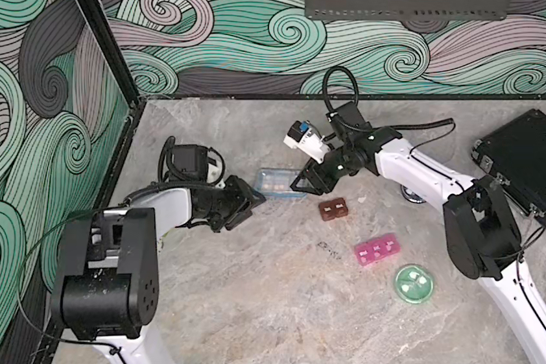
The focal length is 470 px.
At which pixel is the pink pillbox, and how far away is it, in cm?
(367, 252), 94.0 cm
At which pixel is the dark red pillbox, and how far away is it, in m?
(332, 208), 0.993 m
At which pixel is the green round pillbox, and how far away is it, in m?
(414, 284), 0.898 m
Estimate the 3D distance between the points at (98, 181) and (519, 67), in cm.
108.0
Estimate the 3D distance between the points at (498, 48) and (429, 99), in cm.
21.4
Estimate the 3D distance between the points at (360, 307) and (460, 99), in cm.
63.1
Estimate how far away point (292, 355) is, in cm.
82.9
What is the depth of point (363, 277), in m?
0.924
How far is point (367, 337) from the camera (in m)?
0.850
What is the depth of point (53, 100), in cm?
94.6
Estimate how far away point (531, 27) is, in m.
1.125
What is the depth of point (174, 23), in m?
1.110
